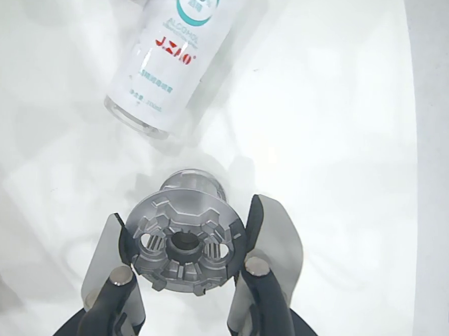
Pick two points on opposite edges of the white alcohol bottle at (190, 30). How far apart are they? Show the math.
Physical span ~ 3.9 cm
Edges: (144, 7), (221, 45)
Span in pixels = sqrt((221 - 144)**2 + (45 - 7)**2) = 86 px
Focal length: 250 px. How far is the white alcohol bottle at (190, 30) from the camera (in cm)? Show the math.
Depth = focal length * physical span / span in pixels = 250 * 3.9 / 86 = 11.3 cm
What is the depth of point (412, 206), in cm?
14.9
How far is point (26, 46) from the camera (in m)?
0.153
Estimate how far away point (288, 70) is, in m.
0.134
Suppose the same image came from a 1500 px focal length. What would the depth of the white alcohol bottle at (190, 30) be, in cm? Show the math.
Depth = focal length * physical span / span in pixels = 1500 * 3.9 / 86 = 68.0 cm
